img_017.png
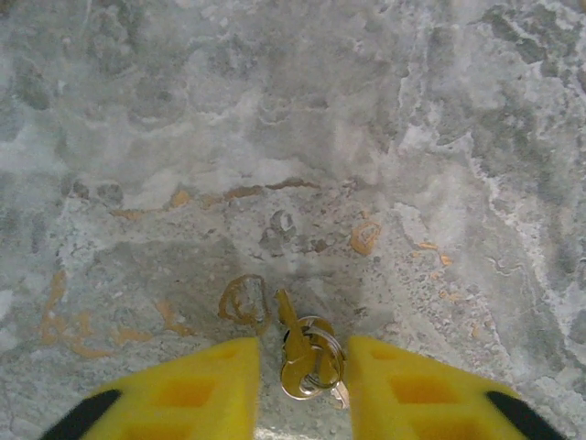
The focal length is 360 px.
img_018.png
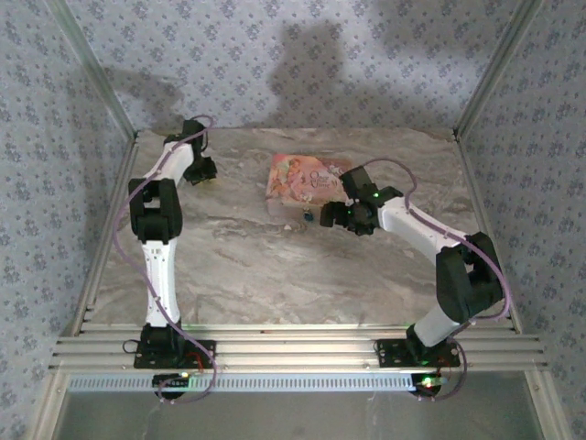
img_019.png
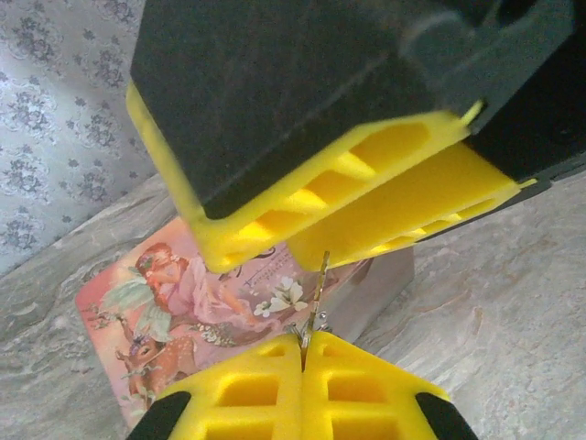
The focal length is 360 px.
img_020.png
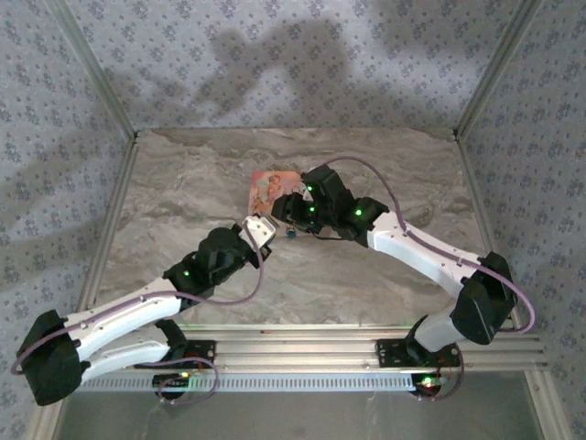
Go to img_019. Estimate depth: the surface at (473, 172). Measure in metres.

Close to 0.085 m.

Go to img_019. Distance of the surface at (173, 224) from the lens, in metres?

It's about 0.335 m away.

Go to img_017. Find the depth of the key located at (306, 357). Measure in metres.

That's 0.092 m.

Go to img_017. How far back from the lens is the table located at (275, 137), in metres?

It's 0.084 m away.

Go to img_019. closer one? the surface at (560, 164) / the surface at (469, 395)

Going with the surface at (560, 164).

